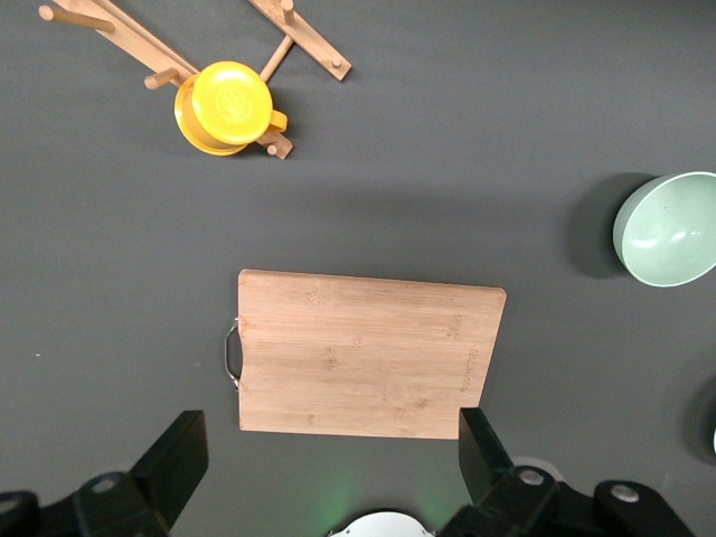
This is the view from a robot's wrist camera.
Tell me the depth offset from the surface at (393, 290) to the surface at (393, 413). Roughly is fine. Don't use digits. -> nine centimetres
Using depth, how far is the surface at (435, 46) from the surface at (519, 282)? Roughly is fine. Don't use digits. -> thirty centimetres
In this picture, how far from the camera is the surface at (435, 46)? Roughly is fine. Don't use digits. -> forty-five centimetres
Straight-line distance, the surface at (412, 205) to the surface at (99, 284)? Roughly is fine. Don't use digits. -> forty-two centimetres
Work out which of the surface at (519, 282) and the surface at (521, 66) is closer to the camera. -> the surface at (521, 66)
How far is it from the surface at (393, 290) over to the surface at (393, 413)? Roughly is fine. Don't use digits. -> nineteen centimetres
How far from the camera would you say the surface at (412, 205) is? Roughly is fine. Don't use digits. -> fifty-two centimetres
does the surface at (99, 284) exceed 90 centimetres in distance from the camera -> nope
